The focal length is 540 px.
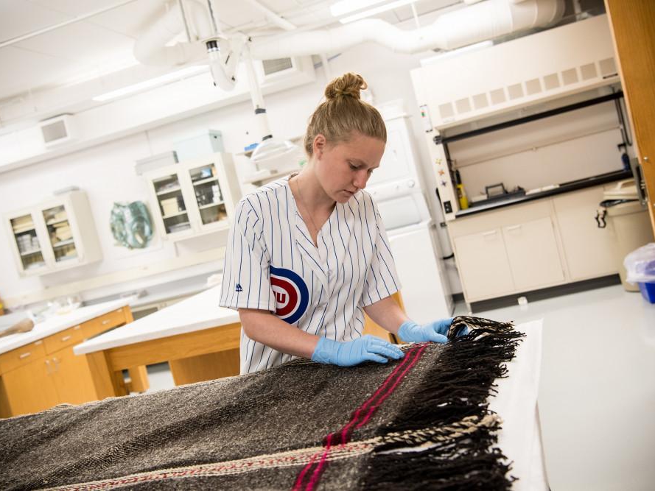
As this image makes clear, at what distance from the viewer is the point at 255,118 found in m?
6.19

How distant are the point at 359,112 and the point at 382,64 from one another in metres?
4.63

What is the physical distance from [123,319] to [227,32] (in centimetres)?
292

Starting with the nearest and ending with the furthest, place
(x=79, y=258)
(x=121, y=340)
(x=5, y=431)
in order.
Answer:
(x=5, y=431) → (x=121, y=340) → (x=79, y=258)

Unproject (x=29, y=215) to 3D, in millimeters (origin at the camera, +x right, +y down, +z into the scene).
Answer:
(-3609, -365, 6579)

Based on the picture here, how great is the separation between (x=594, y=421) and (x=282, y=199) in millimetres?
2025

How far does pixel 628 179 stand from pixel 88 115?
568 cm

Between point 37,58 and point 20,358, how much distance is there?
2575mm

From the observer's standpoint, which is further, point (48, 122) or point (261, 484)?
point (48, 122)

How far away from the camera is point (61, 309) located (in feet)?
17.6

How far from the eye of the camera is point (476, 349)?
3.79ft

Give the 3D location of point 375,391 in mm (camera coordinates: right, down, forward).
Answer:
(94, 289, 1070)

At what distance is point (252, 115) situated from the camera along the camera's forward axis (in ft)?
20.6

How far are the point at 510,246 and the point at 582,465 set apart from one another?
3.04 m

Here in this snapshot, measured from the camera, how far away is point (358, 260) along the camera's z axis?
159cm

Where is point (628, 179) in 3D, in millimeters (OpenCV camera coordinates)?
(2641, -581, 4749)

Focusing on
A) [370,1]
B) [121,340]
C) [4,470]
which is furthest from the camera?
[370,1]

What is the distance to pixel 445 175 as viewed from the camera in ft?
17.0

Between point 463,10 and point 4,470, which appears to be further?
point 463,10

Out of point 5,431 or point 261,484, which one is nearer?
point 261,484

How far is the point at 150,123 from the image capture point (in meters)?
6.20

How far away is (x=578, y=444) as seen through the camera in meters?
2.45

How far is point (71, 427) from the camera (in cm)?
131
